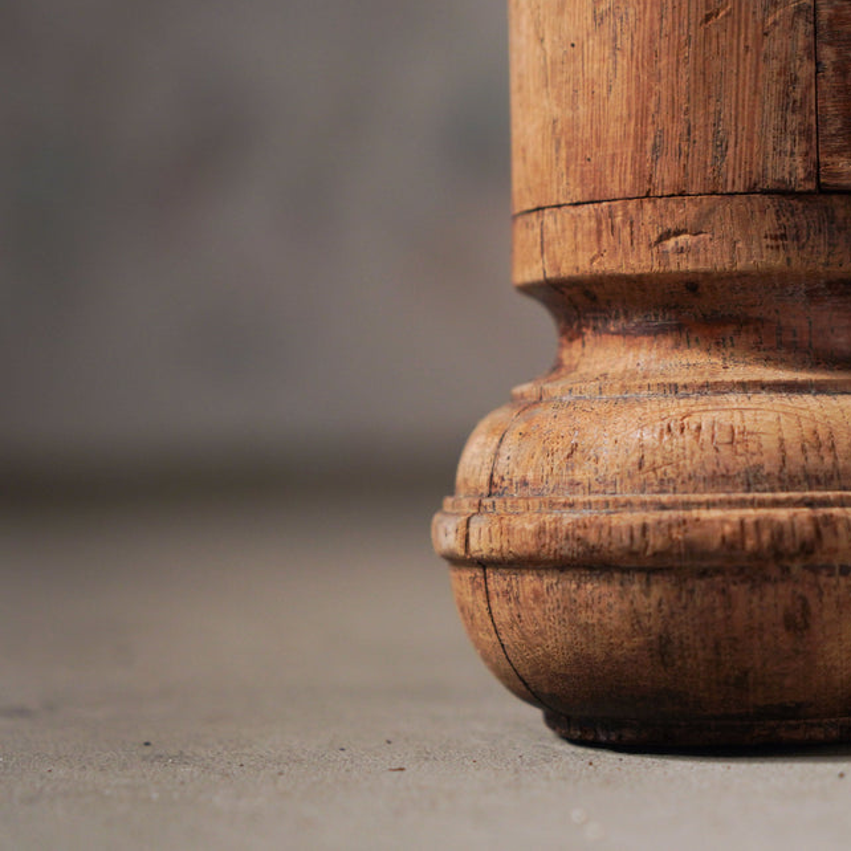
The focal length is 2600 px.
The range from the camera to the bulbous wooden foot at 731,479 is 48.7 centimeters.
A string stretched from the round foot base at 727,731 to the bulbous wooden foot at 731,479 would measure 5.1 centimeters.
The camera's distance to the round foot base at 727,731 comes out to 50.1 centimeters.
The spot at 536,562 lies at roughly 49.4 centimeters from the camera.
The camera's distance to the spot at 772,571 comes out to 48.5 centimeters.
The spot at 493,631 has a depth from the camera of 50.9 centimeters.
